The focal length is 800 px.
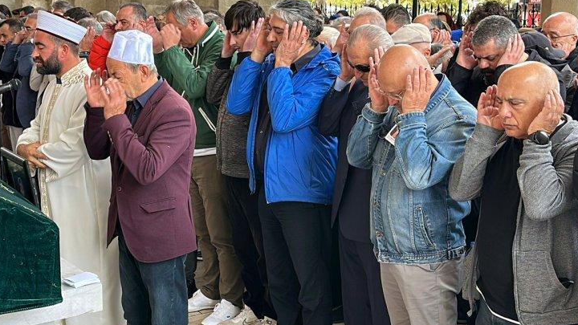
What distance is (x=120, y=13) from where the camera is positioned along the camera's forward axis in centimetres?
522

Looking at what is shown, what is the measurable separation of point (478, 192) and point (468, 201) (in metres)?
0.29

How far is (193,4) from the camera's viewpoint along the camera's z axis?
4.94m

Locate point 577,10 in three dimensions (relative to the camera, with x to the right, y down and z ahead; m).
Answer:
(2.17, -1.15, 6.13)

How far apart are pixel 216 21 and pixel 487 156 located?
2.91m

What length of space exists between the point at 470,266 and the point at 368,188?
0.64m

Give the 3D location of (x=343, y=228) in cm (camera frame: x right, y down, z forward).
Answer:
(24, 30, 365)

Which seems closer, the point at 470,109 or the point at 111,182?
the point at 470,109

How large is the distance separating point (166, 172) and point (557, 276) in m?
1.55

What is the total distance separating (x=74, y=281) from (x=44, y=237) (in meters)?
0.28

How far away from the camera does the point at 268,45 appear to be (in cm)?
398

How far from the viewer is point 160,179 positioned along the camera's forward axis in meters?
3.30

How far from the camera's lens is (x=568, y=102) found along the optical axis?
4.09 metres

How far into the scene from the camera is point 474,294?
3.06m

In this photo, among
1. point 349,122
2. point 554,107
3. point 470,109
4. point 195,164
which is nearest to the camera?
point 554,107

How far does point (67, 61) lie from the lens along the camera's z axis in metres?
4.04

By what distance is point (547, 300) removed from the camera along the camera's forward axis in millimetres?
2732

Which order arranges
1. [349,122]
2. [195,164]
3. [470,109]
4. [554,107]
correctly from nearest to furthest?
[554,107] → [470,109] → [349,122] → [195,164]

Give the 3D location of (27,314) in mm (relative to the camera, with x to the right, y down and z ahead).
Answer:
(-922, 536, 2773)

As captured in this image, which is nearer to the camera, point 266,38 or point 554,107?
point 554,107

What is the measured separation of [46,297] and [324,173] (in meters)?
1.57

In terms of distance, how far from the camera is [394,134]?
3.13 metres

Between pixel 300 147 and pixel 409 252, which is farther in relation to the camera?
pixel 300 147
